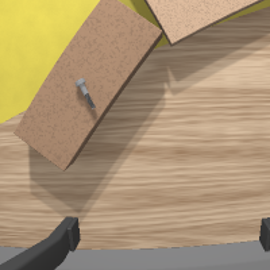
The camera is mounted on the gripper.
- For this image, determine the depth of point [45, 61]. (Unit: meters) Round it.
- 0.37 m.
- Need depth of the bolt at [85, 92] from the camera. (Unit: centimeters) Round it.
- It's about 32 cm away.
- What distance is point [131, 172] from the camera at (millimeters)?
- 389 mm from the camera.
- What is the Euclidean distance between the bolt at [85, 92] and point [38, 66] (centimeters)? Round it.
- 10 cm
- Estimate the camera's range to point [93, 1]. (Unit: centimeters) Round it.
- Around 36 cm.
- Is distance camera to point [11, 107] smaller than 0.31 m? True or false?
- false
